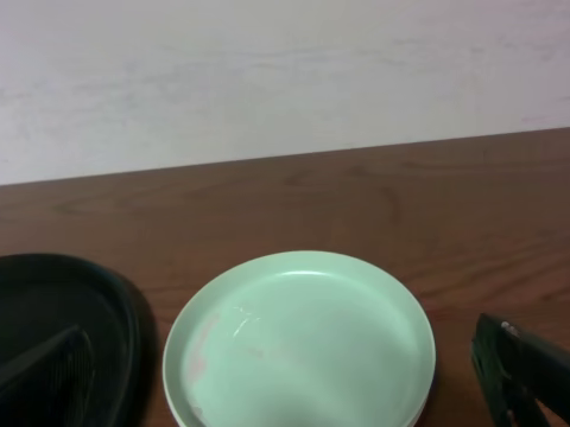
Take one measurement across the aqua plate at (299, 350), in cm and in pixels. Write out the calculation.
Actual size: about 19.0 cm
Edge pixels: (168, 339), (432, 339)
Size in the image = 432 - 168 = 264 px
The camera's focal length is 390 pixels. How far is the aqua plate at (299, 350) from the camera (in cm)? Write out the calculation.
Depth = focal length * actual size / size in the image = 390 * 19.0 / 264 = 28.1 cm
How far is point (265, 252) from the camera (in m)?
0.408
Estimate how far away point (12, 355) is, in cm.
31.9
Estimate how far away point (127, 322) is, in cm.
32.1
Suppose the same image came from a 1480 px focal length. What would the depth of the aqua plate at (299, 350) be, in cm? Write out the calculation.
Depth = focal length * actual size / size in the image = 1480 * 19.0 / 264 = 106.5 cm
